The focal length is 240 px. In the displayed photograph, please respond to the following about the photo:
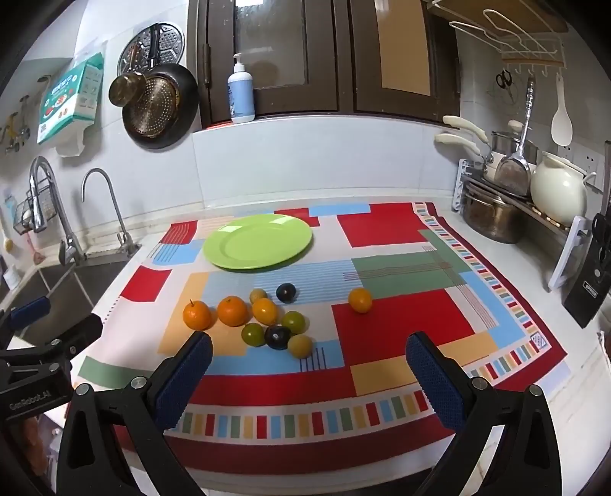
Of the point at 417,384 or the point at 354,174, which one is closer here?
the point at 417,384

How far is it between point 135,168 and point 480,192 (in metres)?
0.89

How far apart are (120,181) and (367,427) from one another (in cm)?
77.2

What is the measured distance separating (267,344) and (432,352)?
20.7 centimetres

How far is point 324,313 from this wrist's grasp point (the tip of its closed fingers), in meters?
0.18

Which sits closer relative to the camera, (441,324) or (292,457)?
(292,457)

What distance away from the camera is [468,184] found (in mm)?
499

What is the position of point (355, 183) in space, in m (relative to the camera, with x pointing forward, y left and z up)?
(0.571, -0.119, 0.203)

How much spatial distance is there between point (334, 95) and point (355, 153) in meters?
0.17

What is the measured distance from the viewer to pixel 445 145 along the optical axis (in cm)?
51.4

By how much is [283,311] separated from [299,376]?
10.4 cm

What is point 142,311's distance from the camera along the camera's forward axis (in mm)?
308

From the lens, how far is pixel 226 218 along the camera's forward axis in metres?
0.56

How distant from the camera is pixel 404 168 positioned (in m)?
0.55

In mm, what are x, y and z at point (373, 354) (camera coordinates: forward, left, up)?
(248, -74, -105)

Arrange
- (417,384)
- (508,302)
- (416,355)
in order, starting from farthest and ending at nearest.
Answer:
(508,302), (417,384), (416,355)

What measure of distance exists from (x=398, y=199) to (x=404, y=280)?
31.5 cm

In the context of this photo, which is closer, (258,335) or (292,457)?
(292,457)

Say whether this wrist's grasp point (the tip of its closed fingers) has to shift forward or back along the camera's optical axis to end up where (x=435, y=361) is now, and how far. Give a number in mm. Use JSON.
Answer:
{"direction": "back", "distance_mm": 54}

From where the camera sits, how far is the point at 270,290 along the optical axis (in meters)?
0.35

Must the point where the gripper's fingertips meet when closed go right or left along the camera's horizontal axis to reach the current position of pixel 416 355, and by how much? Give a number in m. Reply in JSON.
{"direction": "right", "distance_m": 0.047}

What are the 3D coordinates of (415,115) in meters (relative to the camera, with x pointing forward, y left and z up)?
(0.524, -0.302, 0.418)

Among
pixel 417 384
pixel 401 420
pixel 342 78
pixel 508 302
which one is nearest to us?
pixel 401 420

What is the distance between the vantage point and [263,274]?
1.261 ft

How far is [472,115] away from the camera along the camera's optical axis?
1.530 ft

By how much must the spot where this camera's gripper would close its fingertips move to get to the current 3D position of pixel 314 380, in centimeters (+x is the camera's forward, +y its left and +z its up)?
(9.6, -0.5, -8.7)

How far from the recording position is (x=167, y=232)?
0.52 metres
